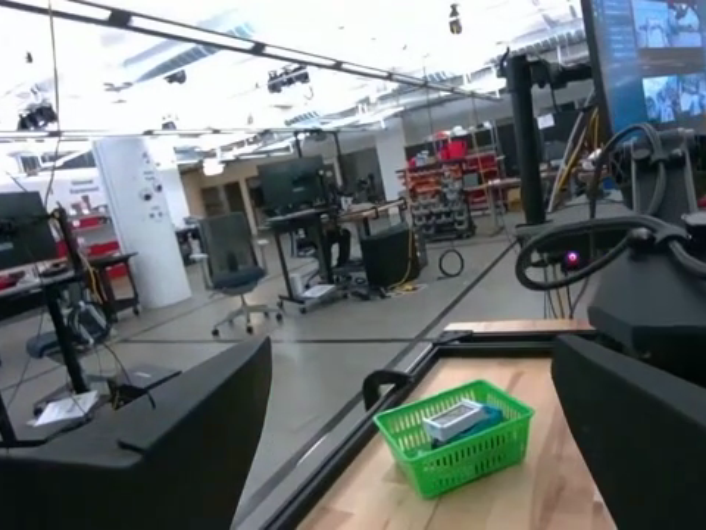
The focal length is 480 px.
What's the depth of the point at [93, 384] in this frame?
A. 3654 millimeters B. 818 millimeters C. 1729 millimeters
A
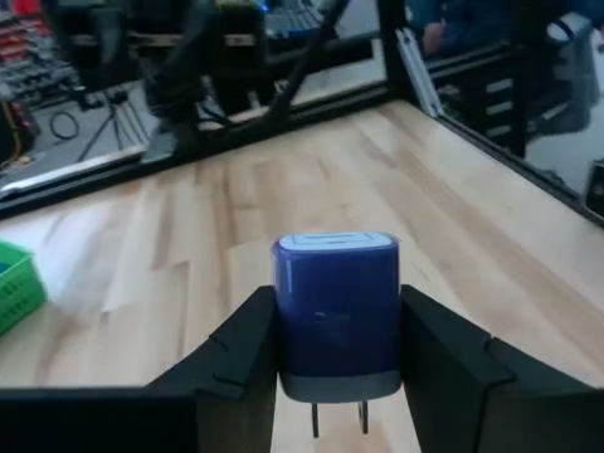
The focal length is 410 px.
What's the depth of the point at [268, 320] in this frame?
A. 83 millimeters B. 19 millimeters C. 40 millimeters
A
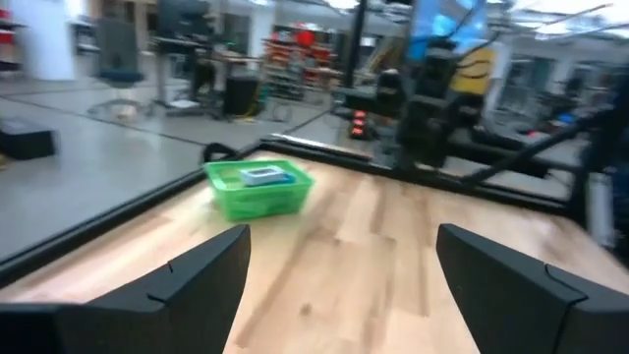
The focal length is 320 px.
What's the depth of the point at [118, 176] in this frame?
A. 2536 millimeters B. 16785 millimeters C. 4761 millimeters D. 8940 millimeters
A
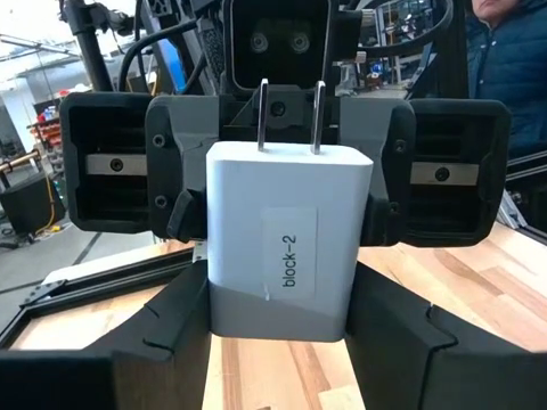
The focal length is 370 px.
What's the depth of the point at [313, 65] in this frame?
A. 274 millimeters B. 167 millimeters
B
